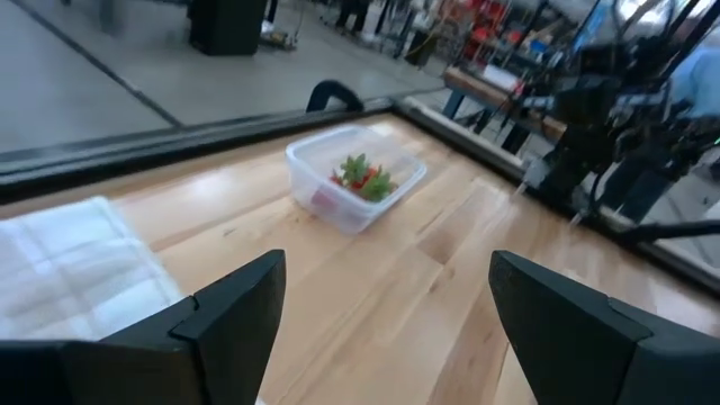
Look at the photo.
Prompt: Is the point at (586, 263) at less than 100 cm from the camera?
Response: yes

Prompt: How far from the camera would you say the point at (33, 30) is?
Response: ~245.5 cm

Prompt: depth from camera for the point at (486, 362)
Response: ~30.1 cm

Prompt: Find the distance between the point at (48, 74) and the camera.
Response: ~208.5 cm

Prompt: The point at (154, 305) and the point at (335, 242): which one is nearer to the camera?
Response: the point at (154, 305)

